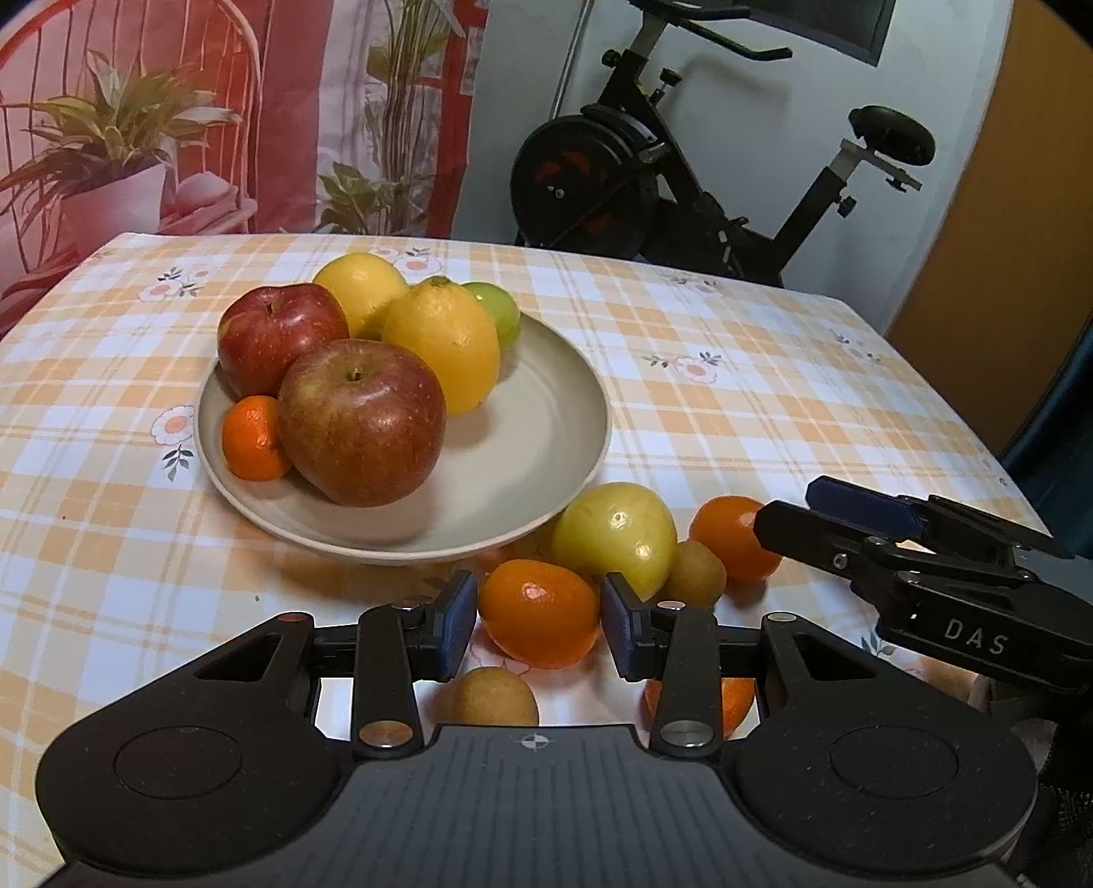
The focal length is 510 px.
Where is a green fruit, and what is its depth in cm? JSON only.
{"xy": [616, 525], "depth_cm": 17.3}
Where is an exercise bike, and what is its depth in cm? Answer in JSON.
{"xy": [586, 174], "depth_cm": 120.4}
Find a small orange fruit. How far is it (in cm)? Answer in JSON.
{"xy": [723, 522], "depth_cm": 20.2}
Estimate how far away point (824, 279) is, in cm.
120.0
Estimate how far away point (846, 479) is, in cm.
28.4
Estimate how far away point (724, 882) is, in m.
0.035
